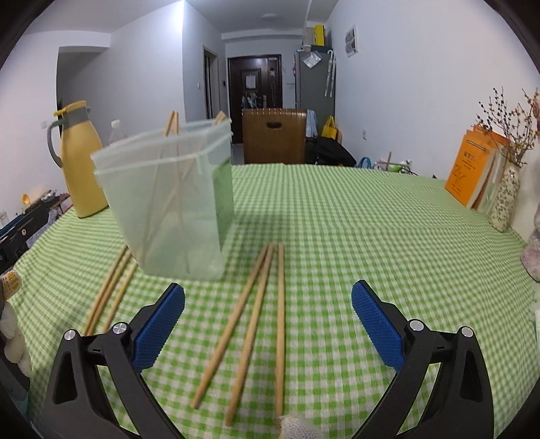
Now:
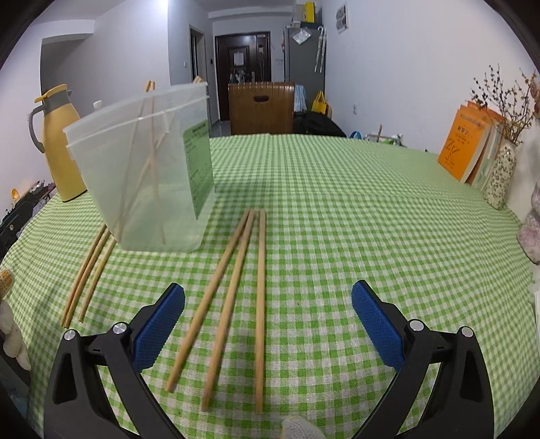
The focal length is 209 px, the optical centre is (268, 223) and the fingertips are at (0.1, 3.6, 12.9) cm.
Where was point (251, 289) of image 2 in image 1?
[272, 318]
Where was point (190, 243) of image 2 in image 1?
[213, 273]
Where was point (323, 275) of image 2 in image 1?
[337, 305]
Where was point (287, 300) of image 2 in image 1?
[304, 328]
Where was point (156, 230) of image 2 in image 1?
[180, 258]
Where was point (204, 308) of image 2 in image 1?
[228, 334]
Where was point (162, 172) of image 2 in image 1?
[186, 202]
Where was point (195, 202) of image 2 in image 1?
[220, 236]
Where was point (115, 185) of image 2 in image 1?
[142, 214]
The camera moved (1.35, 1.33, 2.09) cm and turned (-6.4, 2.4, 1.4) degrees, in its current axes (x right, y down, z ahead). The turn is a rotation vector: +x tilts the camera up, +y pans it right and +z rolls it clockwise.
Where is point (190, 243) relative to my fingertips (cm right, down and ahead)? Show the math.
Same point in image 1: (213, 273)
Lens distortion: too large to triangulate
Estimated depth ≈ 22.9 cm
Right of the camera ≈ -9.1 cm
Down from the camera ≈ 2.3 cm
From the fingertips = (right, down, depth) − fingertips = (-9.1, 2.3, 22.9) − (0.1, 3.6, 12.9) = (-9.2, -1.3, 10.0) cm
Is that point where the fingertips would close? no
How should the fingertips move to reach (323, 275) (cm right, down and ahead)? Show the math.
Same point in image 1: (337, 305)
Lens distortion: small
Corrected for the turn = (337, 305) rotated by (6.4, -2.4, -1.4) degrees = (327, 277)
Shift in x = 327 − 323 = 4 px, too small to triangulate
Estimated depth ≈ 20.5 cm
Right of the camera ≈ 5.7 cm
Down from the camera ≈ 5.3 cm
From the fingertips = (right, down, depth) − fingertips = (5.7, 5.3, 20.5) − (0.1, 3.6, 12.9) = (5.6, 1.7, 7.6) cm
Is that point where the fingertips would close? no
